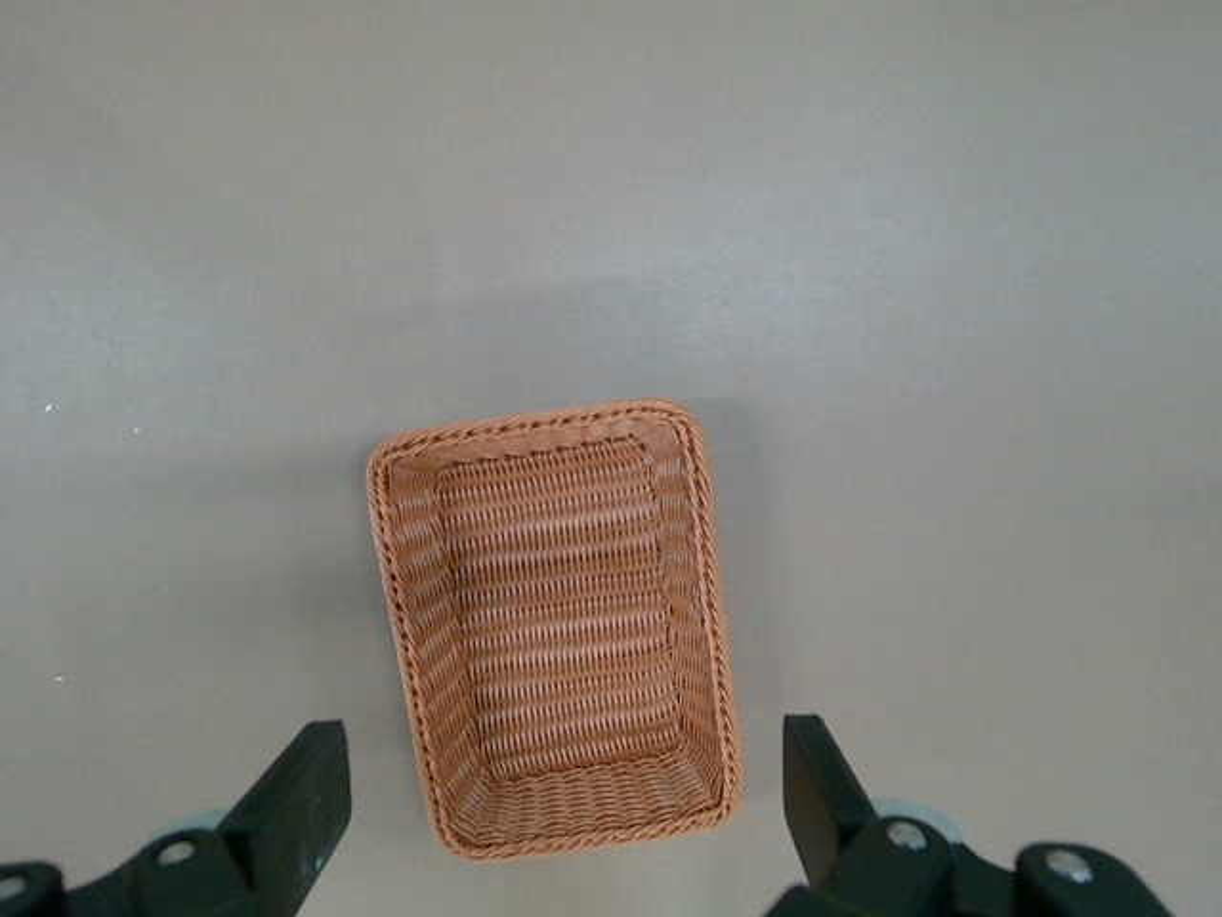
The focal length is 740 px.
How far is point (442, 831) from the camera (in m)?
0.542
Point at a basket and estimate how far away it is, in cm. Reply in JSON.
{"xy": [545, 539], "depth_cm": 58.9}
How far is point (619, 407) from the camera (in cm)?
53.3
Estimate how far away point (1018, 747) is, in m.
0.622
